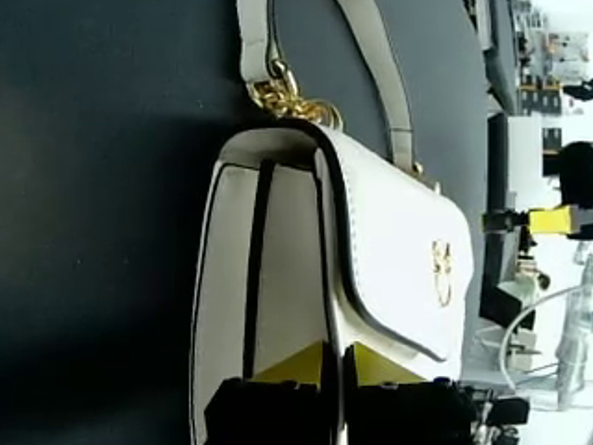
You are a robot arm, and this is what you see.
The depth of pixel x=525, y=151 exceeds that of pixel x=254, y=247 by 1339 millimeters.
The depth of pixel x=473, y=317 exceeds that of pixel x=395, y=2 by 440 millimeters.
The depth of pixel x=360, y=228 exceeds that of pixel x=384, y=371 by 26 millimeters.
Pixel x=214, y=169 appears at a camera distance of 135 millimeters.
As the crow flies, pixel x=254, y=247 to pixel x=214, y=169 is 31 millimeters.
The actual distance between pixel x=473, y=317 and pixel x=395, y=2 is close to 647 millimeters.
